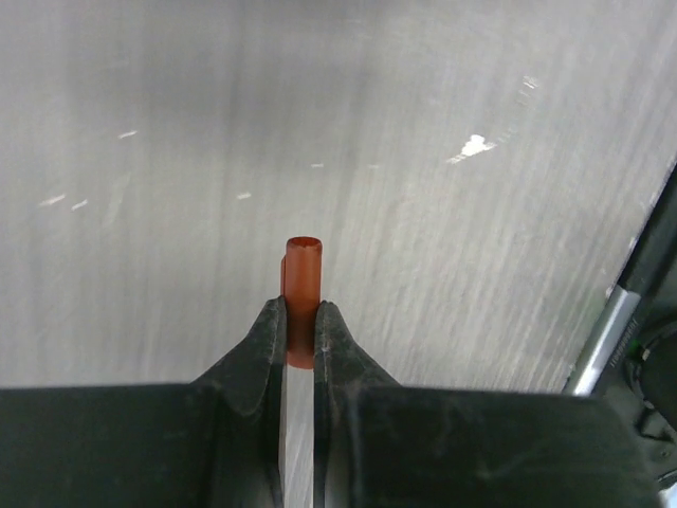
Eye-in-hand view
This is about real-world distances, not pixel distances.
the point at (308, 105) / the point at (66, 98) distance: 13.4 cm
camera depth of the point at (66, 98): 24.1 cm
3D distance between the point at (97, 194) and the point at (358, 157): 15.5 cm
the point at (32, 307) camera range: 29.3 cm
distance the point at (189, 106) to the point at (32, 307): 17.9 cm
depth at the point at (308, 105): 23.9 cm
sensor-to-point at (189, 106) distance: 24.1 cm
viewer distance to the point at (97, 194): 26.1 cm
